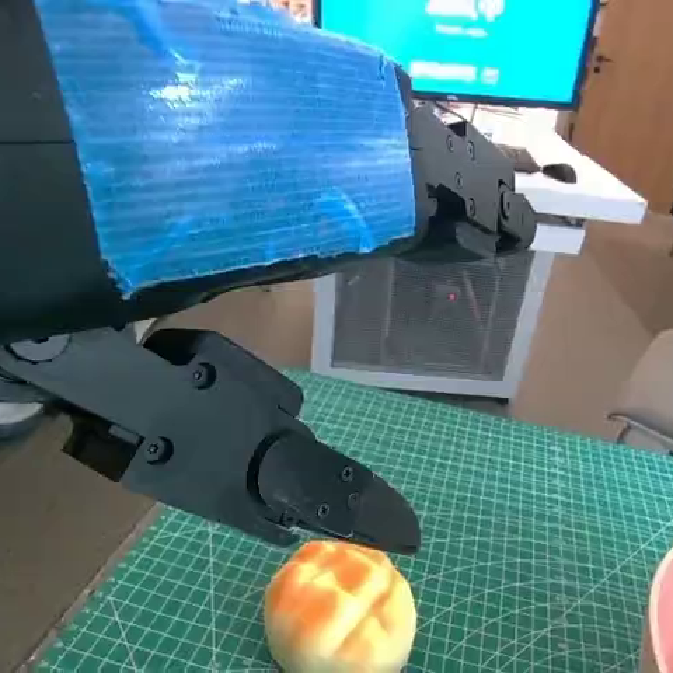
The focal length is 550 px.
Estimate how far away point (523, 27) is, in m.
1.14
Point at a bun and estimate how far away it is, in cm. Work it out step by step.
Pixel: (340, 606)
Endpoints: (264, 606), (415, 606)
Apparent size = 415 - 264 = 151 px
True size ≈ 7.8 cm
Distance from the camera = focal length × true size / apparent size = 550 × 7.8 / 151 = 28.4 cm
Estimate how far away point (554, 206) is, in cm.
113.5
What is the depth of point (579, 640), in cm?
32.1
